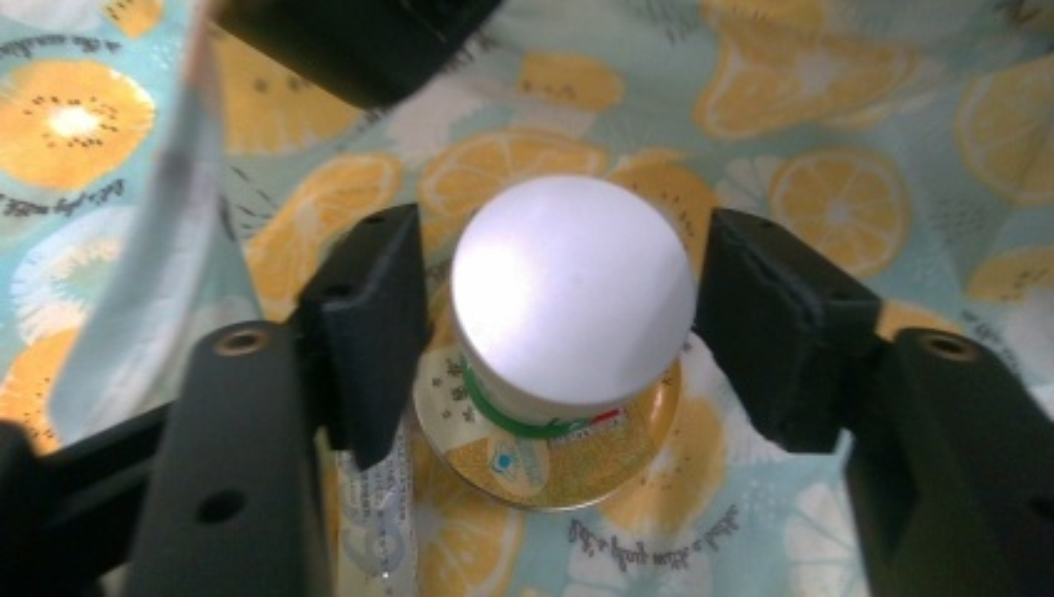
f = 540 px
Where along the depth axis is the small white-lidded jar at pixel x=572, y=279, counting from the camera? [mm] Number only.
89
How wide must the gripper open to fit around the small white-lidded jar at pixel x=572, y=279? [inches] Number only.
1.6
